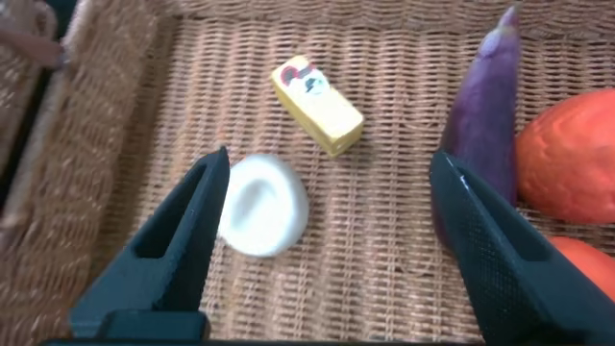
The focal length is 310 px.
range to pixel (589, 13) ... 21.7 centimeters
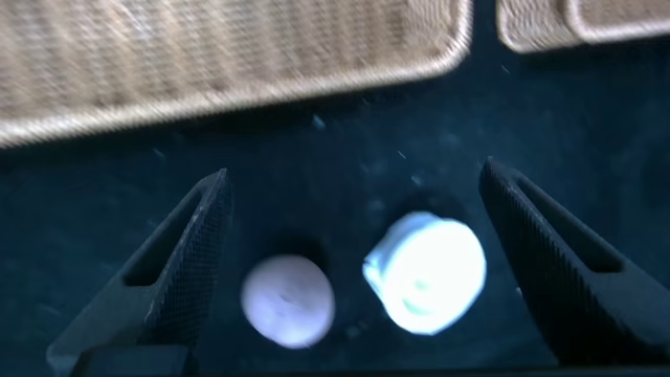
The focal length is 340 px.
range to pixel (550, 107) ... 33.4 centimeters
